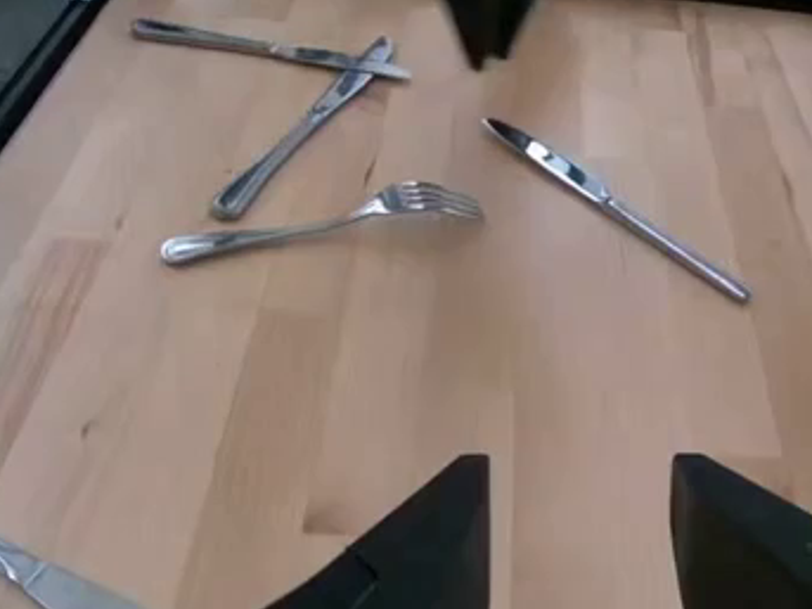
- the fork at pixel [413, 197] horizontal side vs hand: Left.
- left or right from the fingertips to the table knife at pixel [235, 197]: Left.
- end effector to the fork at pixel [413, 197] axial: 16 inches.
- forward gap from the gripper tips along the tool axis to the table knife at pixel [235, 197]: 15 inches.
